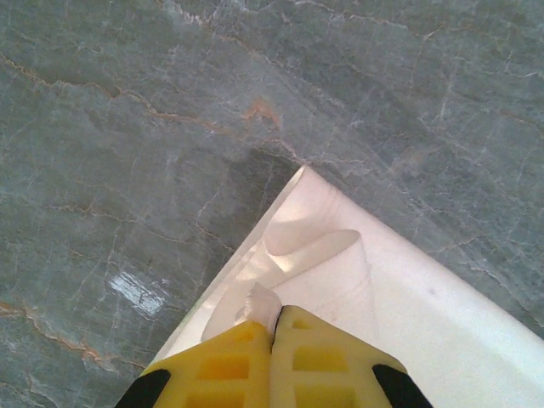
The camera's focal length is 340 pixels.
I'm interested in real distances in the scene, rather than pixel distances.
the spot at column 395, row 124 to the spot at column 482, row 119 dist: 43 millimetres
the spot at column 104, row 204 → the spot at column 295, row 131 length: 100 millimetres
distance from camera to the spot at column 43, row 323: 167 millimetres
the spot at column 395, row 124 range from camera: 162 millimetres
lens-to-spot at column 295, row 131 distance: 162 millimetres
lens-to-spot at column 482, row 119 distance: 163 millimetres
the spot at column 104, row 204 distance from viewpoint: 163 millimetres
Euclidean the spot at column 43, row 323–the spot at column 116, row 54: 138 millimetres
